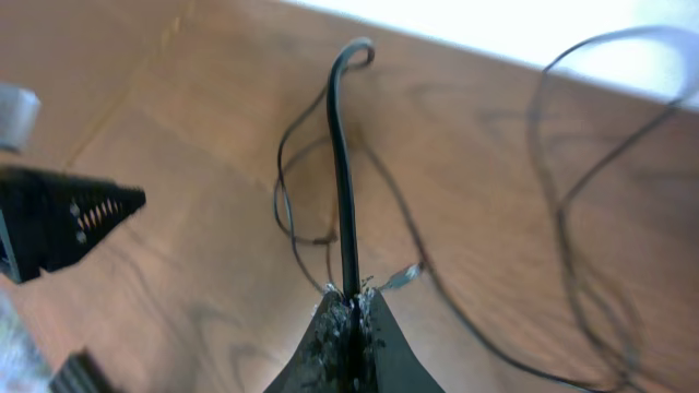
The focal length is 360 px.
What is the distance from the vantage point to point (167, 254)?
59.3 centimetres

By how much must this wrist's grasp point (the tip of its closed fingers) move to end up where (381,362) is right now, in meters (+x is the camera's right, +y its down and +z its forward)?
(0.006, -0.005, -0.032)

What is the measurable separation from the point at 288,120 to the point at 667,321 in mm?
556

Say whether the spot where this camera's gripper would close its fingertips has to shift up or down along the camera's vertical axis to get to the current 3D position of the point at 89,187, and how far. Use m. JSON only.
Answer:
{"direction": "up", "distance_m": 0.041}

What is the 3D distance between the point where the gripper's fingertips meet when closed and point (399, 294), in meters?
0.377

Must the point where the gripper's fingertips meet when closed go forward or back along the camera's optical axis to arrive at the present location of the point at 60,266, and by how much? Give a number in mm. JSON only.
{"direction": "forward", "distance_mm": 153}

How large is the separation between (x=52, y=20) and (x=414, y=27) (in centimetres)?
66.2

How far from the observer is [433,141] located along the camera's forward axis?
51.0 centimetres

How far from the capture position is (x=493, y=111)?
0.496m

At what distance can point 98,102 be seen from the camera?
0.762 meters

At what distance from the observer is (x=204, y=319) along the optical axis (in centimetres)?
53.2

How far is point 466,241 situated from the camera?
1.472 feet

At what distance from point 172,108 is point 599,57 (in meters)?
0.719

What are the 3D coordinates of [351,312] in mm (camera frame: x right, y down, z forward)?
(1, 27, 80)

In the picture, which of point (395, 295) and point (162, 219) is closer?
point (395, 295)

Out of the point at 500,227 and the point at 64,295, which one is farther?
the point at 64,295

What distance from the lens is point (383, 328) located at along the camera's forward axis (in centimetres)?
7.3

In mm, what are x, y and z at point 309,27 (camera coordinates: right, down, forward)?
(-69, -315, 665)

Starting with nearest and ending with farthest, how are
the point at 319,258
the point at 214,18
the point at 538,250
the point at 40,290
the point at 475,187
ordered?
1. the point at 538,250
2. the point at 475,187
3. the point at 319,258
4. the point at 40,290
5. the point at 214,18

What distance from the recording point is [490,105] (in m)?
0.500

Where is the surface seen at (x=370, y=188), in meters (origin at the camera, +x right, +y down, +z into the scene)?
(0.036, -0.010, 0.516)

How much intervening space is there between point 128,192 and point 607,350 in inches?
19.34

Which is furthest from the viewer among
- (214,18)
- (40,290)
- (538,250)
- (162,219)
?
(214,18)

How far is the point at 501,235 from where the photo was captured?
0.439m

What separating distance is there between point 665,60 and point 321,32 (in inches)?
19.70

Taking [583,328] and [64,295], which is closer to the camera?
[583,328]

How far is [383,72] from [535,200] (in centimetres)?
30.3
